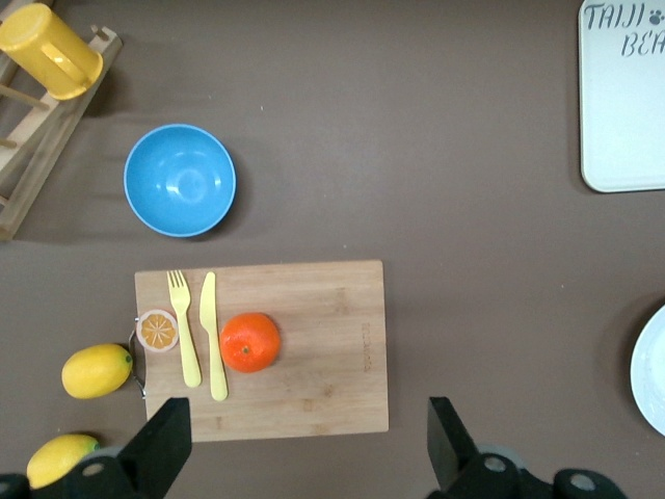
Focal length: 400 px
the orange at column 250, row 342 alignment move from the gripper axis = 92 millimetres left, 72 millimetres down
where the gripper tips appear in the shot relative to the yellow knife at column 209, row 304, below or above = below
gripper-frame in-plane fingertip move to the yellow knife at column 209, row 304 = 158 millimetres left, 37 millimetres down
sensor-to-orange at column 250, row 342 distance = 483 millimetres
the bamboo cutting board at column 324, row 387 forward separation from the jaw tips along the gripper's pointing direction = 372 millimetres
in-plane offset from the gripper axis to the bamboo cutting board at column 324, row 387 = 5 millimetres left, 153 millimetres down
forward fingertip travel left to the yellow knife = 369 millimetres
